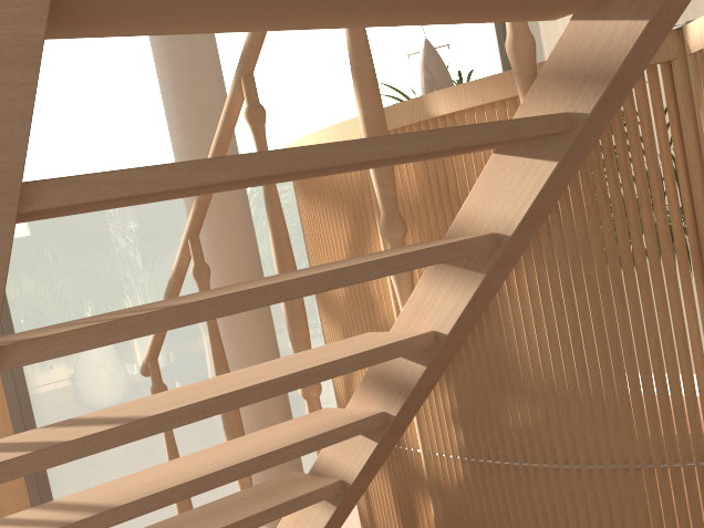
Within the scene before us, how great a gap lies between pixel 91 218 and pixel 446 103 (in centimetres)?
308

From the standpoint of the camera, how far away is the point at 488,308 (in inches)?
78.4

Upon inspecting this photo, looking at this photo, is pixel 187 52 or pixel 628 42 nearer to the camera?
pixel 628 42

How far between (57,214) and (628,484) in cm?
120

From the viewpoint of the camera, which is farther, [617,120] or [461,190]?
[461,190]

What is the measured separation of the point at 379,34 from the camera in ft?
19.0

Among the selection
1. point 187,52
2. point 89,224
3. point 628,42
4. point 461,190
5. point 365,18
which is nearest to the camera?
point 365,18

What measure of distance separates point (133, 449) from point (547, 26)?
140 inches

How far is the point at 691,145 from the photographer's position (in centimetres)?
169

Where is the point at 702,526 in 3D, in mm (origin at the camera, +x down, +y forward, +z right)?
(490, 1779, 654)

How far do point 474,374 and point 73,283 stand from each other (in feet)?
9.85

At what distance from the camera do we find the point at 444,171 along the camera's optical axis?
2015mm

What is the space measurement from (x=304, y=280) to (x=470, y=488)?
886mm

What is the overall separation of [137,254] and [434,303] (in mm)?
3198

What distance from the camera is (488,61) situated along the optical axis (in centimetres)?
630

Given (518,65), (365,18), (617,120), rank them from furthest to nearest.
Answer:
(617,120), (518,65), (365,18)

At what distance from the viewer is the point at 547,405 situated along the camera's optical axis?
193cm

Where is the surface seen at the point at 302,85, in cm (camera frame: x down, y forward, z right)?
(-98, 545, -27)

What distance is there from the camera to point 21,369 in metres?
4.45

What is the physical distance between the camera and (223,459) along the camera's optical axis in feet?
6.22

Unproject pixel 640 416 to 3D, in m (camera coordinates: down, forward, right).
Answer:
(0.29, 1.80, 0.54)

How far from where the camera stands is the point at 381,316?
2.30 metres

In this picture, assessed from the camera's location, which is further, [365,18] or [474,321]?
[474,321]
